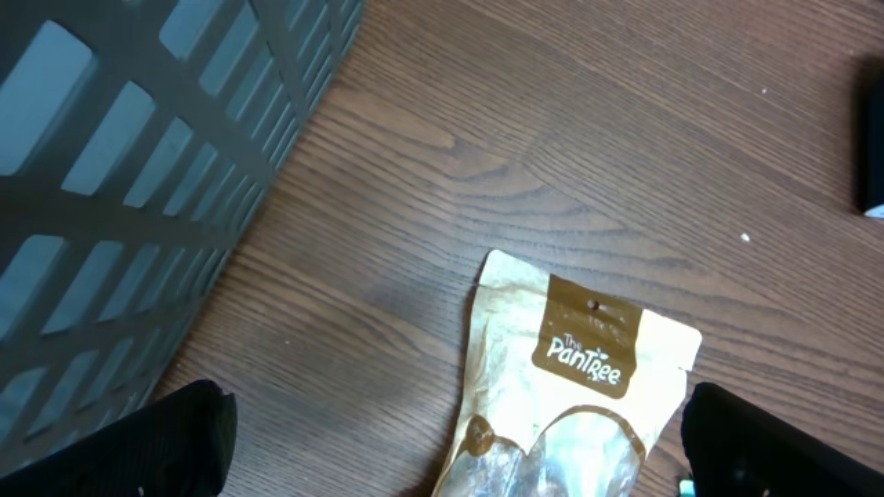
Seen from the wrist camera, the packet is offset from the fingertips by 8.6 centimetres right.
The sideways and vertical offset from the gripper's axis to the grey basket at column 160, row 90 is 7.1 centimetres left and 5.9 centimetres up.
The approach-axis offset between the TCP and the packet is 14.8 centimetres.
